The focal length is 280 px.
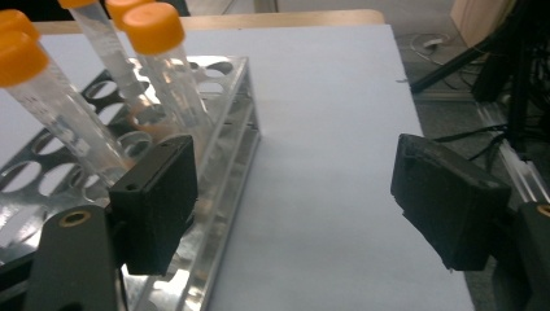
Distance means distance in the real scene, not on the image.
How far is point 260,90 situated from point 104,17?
0.497ft

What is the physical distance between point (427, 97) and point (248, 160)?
1.428m

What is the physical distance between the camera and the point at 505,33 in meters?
1.078

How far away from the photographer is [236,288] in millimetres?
162

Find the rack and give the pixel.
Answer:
[214, 161]

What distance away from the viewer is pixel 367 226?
0.592 ft

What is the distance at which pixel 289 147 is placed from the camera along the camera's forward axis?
0.767 feet

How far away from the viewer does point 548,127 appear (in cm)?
111.1

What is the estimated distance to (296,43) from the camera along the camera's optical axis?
351mm

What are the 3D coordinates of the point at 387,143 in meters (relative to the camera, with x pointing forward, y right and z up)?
(0.228, 0.091, 0.010)

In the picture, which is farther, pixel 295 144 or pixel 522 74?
pixel 522 74

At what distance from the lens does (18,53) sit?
0.099 metres

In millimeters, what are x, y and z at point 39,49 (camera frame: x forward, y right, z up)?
(106, -89, 40)

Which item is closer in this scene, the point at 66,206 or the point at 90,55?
the point at 66,206

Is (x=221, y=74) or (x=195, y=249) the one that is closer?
(x=195, y=249)

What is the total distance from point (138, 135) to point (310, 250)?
11.9cm

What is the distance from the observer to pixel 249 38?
37.3cm

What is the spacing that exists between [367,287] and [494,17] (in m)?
1.652
